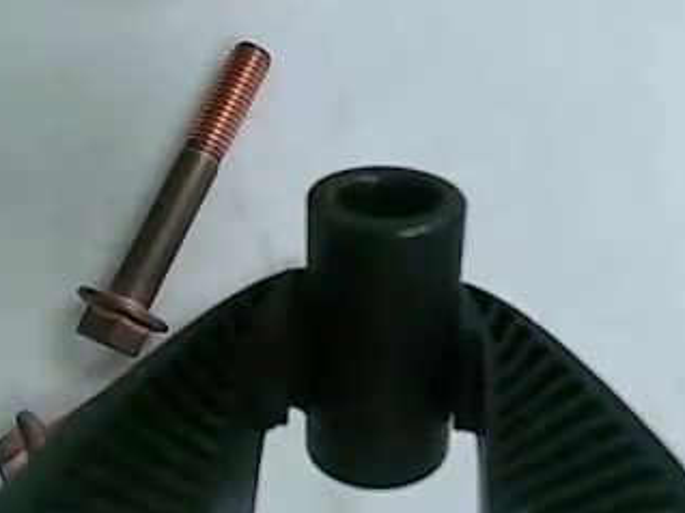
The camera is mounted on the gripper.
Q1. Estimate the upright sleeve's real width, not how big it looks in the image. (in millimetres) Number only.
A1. 21

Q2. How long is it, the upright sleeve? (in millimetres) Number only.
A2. 44

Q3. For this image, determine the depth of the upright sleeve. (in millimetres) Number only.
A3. 119

